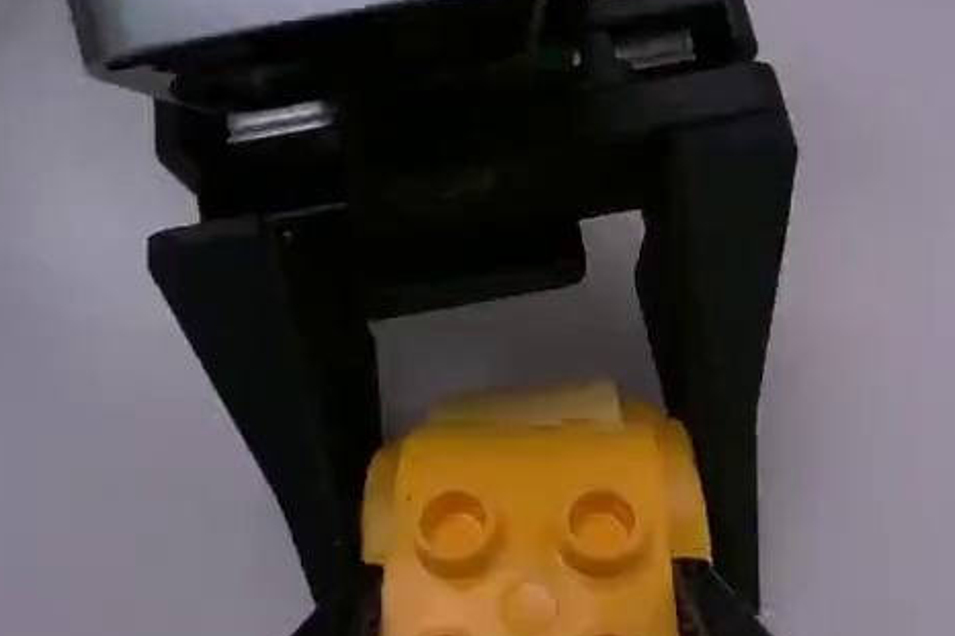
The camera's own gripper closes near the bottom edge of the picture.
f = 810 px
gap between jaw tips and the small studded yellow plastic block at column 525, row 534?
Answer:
1.2 cm
